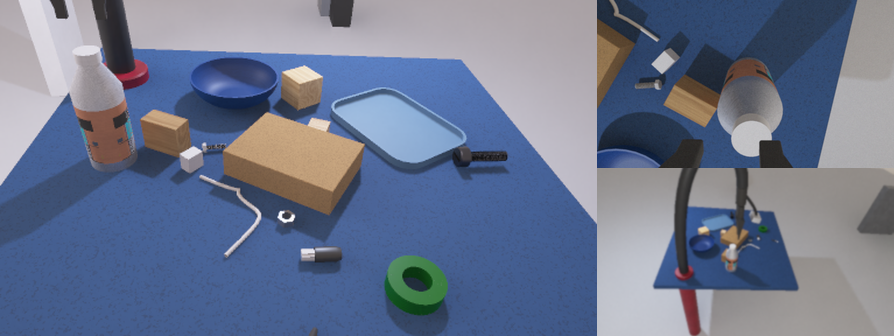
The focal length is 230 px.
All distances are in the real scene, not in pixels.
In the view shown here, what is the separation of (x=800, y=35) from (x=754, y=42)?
0.06 metres

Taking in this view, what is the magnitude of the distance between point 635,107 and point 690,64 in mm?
107

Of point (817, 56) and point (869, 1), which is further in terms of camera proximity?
point (869, 1)

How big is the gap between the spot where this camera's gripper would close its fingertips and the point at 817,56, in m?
0.23

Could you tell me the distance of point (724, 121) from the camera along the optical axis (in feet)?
0.66

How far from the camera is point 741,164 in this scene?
36.6 cm

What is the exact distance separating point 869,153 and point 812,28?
1.06 m

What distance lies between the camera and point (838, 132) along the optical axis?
3.580 feet

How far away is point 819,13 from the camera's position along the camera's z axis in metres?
0.30

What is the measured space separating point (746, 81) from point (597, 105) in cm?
24.8

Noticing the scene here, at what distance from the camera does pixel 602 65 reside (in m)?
0.28

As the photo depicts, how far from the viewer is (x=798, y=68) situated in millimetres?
319

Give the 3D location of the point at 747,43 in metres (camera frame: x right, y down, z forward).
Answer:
(0.002, -0.055, 0.308)

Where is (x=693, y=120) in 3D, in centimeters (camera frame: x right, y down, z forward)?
(-6.6, 4.6, 28.8)

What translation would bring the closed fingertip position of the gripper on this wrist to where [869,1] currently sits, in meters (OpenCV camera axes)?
(0.506, -0.364, 0.799)

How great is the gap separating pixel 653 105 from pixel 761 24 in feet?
0.63

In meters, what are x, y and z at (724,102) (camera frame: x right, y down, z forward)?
(-0.019, 0.017, 0.203)

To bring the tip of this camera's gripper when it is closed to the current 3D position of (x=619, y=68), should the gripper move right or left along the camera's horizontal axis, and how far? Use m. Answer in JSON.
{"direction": "left", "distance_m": 0.165}

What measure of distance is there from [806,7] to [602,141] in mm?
359

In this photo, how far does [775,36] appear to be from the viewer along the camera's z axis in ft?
1.00

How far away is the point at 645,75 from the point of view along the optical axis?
0.32 metres

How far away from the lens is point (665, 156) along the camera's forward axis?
360 millimetres
